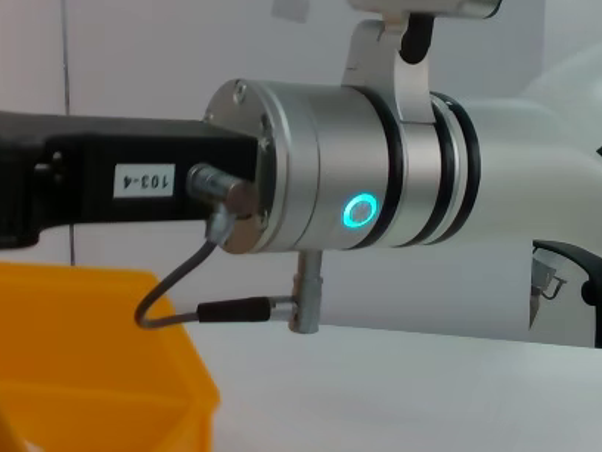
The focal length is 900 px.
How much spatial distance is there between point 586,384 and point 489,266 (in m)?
0.143

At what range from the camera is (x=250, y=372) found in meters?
0.638

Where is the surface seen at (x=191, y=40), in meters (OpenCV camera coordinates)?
(-0.091, -0.154, 0.744)

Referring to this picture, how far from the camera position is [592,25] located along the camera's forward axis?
218.6 cm

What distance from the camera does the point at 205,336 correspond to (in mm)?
718

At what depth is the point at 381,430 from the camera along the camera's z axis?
54.5 cm

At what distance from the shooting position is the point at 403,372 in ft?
2.085

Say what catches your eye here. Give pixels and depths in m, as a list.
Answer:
- yellow bin (33, 339): 0.447 m

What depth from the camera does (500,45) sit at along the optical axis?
27.23 inches

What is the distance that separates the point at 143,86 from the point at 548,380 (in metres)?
0.402

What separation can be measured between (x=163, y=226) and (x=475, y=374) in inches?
11.89

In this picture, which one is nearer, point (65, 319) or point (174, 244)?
point (65, 319)

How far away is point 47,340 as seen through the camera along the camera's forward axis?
17.53 inches

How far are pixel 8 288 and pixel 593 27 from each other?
2010 mm

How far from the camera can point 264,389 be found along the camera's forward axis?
2.003 ft

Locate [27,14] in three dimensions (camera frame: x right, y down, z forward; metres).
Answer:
(-0.215, -0.167, 0.715)

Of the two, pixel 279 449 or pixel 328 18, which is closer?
pixel 279 449

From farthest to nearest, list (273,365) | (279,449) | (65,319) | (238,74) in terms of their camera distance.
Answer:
1. (238,74)
2. (273,365)
3. (279,449)
4. (65,319)
